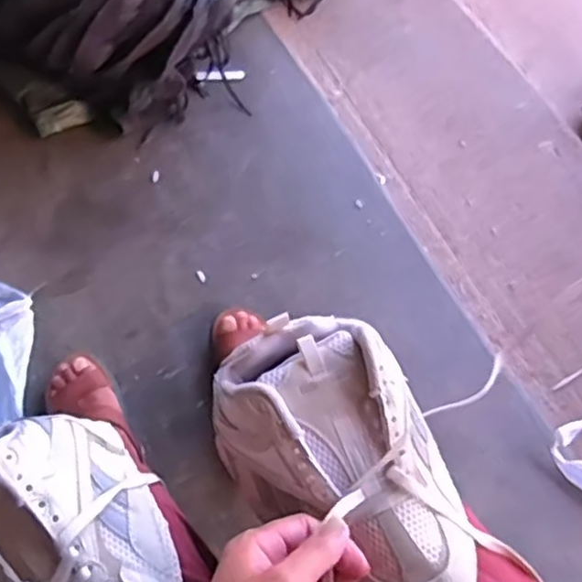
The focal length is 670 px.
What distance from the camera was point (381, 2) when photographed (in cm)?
142.7

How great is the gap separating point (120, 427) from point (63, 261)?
0.340 m

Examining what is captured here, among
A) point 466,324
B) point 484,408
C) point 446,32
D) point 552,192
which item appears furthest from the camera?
point 446,32

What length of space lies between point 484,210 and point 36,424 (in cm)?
91.7

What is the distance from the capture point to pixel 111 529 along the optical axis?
39.3cm

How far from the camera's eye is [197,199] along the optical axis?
44.67 inches

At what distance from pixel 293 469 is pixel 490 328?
2.303ft

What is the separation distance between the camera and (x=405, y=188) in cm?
117.8

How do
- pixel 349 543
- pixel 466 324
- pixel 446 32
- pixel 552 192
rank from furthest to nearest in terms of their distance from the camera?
pixel 446 32 > pixel 552 192 > pixel 466 324 > pixel 349 543

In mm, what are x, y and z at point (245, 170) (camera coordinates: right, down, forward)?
(-81, -201, 1180)

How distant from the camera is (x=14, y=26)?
39.05 inches

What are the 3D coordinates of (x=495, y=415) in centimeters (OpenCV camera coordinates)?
(27.6, 17.4, 93.1)

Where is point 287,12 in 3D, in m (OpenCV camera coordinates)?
(-0.012, -0.525, 1.360)

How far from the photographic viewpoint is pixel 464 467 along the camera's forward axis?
3.002ft

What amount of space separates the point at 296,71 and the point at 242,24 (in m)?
0.137

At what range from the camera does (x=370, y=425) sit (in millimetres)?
428

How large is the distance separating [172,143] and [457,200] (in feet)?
1.601

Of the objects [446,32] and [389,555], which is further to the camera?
[446,32]

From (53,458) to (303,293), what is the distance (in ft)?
2.238

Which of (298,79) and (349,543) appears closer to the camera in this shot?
(349,543)

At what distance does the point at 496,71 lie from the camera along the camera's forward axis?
1.339 m

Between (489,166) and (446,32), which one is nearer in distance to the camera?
(489,166)

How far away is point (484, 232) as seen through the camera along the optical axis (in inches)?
45.13
